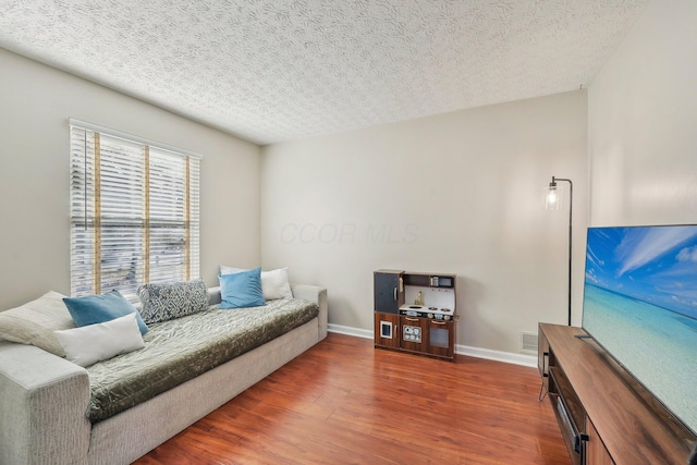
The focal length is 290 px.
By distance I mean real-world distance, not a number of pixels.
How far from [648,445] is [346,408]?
1726mm

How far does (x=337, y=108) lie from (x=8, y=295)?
3.13 metres

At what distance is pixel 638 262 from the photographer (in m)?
1.36

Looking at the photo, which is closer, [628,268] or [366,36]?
[628,268]

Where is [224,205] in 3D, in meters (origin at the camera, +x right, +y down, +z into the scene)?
(-1.67, -0.37, 3.84)

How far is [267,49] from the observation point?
207cm

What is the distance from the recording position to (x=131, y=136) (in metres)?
2.78

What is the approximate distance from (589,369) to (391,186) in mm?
2524

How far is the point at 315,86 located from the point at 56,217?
2.41 m

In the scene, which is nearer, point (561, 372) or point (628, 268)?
point (628, 268)

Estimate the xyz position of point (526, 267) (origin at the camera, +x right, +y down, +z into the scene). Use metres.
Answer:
(1.84, 0.36, 2.95)

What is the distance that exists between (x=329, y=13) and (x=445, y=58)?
97 cm

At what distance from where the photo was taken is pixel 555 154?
2.84 metres

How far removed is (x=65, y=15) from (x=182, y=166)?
171 centimetres

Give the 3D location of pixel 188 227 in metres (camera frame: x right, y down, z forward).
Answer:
(-1.90, -0.06, 3.40)

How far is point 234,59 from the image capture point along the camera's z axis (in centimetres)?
218

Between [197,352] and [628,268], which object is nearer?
[628,268]

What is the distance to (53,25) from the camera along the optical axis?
1.82 meters

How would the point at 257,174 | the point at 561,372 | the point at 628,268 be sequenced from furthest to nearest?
the point at 257,174 > the point at 561,372 > the point at 628,268

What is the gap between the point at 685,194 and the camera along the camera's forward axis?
1.33 meters

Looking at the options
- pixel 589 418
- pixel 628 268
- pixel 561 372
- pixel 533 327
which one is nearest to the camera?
pixel 589 418

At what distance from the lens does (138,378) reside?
1741mm

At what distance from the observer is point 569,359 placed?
5.59 ft
